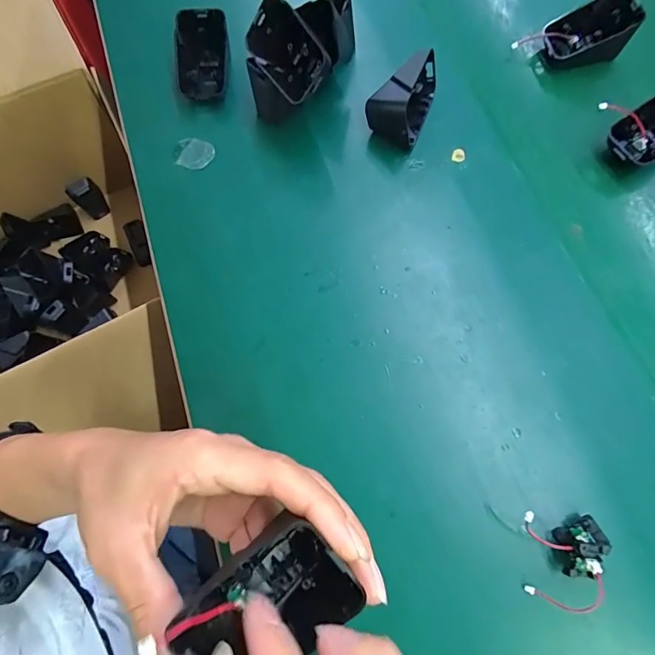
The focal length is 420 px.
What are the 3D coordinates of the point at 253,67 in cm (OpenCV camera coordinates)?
(-5.9, -20.5, 33.1)

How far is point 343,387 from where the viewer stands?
29.3cm

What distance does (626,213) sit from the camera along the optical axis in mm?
331

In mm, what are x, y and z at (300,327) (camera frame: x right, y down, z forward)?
(-20, 0, 310)

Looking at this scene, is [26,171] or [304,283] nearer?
[304,283]

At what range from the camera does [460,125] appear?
1.169ft

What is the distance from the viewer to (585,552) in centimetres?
23.4

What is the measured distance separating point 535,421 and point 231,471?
20.4cm

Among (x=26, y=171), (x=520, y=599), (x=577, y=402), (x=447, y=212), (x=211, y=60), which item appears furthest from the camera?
(x=26, y=171)

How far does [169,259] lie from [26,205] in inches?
19.10

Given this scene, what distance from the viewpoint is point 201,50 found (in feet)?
1.20

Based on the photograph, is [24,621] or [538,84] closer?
[24,621]

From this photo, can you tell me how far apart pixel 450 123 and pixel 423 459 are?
0.907 ft

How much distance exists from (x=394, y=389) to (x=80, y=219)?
657mm

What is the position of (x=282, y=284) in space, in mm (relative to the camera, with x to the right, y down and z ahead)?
(-34, -33, 322)

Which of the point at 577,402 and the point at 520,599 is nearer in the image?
the point at 520,599

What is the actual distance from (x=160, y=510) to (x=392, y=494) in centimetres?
14.5

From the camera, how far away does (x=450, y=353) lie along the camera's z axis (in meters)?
0.29

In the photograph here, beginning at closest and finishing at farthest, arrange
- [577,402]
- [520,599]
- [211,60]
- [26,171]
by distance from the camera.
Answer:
[520,599], [577,402], [211,60], [26,171]

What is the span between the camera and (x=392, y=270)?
12.37 inches

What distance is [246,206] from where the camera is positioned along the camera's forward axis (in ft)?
1.15

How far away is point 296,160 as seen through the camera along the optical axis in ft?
1.17

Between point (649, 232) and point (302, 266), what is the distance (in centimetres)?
26.9
